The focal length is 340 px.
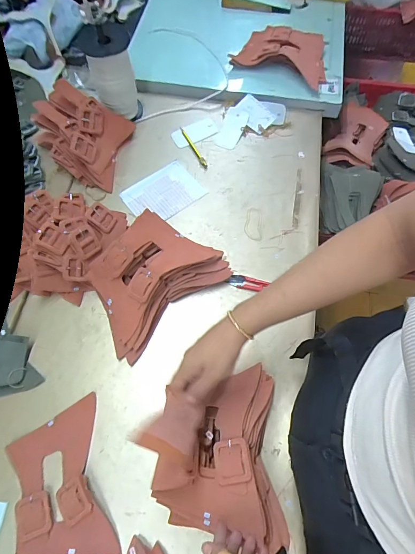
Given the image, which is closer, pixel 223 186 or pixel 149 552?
pixel 149 552

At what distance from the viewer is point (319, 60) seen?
2.692ft

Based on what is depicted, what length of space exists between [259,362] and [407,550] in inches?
12.45

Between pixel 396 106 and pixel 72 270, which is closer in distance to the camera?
pixel 72 270

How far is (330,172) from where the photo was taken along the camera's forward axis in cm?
87.2

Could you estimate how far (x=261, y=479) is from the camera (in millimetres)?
479

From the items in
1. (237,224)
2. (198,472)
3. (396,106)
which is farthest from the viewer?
(396,106)

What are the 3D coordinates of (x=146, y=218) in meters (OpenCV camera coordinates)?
(-0.111, -0.106, 0.616)

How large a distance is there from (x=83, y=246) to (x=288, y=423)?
0.447m

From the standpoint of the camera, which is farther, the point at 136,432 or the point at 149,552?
the point at 149,552

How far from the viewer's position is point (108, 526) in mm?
481

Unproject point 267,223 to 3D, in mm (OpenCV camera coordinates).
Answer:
(121, -107, 677)

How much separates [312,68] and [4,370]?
0.895 metres

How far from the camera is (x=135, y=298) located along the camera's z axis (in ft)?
1.846

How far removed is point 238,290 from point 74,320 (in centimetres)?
30.1

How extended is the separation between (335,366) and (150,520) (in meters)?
0.345

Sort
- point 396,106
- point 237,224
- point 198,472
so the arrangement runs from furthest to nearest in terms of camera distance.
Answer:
point 396,106, point 237,224, point 198,472

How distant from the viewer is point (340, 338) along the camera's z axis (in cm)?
41.0

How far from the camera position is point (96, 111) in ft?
2.265

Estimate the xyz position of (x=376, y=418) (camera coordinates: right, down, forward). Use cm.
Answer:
(15.0, 12.6, 29.9)

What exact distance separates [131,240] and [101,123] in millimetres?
293

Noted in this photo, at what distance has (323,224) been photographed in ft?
2.806

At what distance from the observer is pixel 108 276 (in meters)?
0.595
